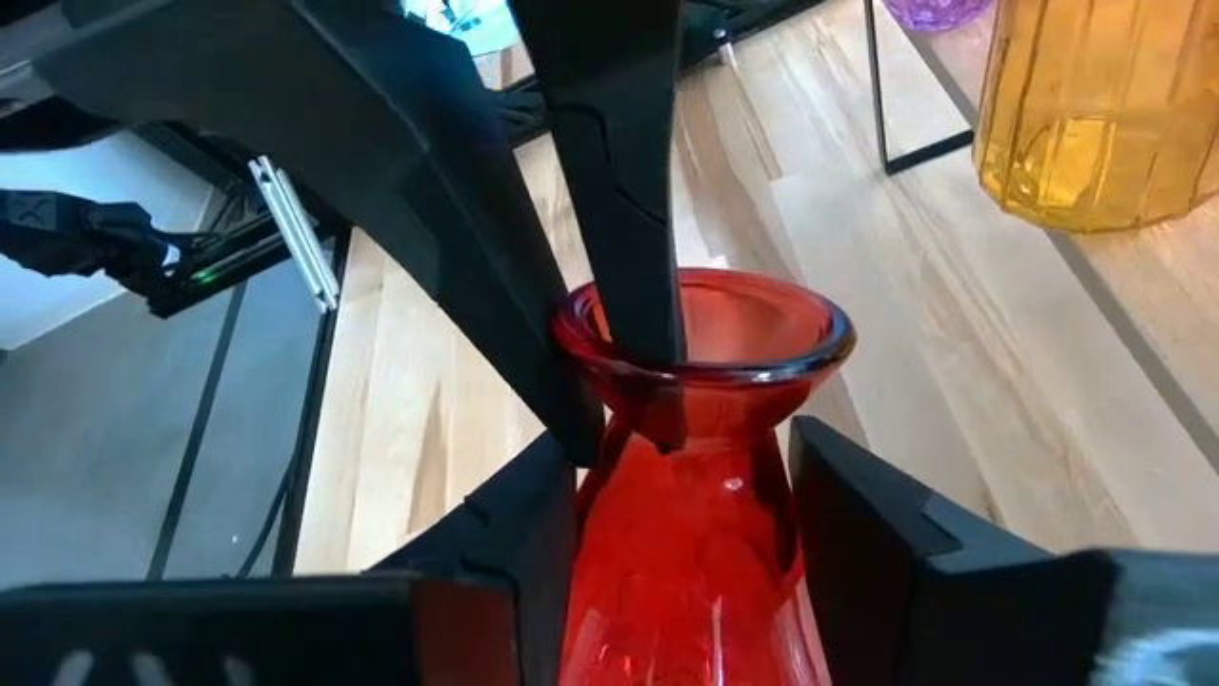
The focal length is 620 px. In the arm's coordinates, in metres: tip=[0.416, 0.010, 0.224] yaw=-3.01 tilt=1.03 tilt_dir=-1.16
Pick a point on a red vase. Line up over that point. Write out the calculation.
Red vase: at (696, 555)
Where the gripper would land: (681, 450)
Error right in the picture ≈ 0.004 m
Error up in the picture ≈ -0.021 m
Picture right, in the arm's axes = (cos(yaw), sin(yaw)) = (cos(-3.01), sin(-3.01)) = (-0.991, -0.131)
Picture up, in the arm's axes = (-sin(yaw), cos(yaw)) = (0.131, -0.991)
Move = error right × picture right + error up × picture up = 0.004 × (-0.991, -0.131) + (-0.021) × (0.131, -0.991) = (-0.007, 0.020) m
Target = tip + move = (0.416, 0.010) + (-0.007, 0.020) = (0.409, 0.030) m
Distance to move = √((-0.007)² + 0.020²) = 0.021 m
Lined up to begin with (within 0.02 m)? 0.021 ≥ 0.02, so no
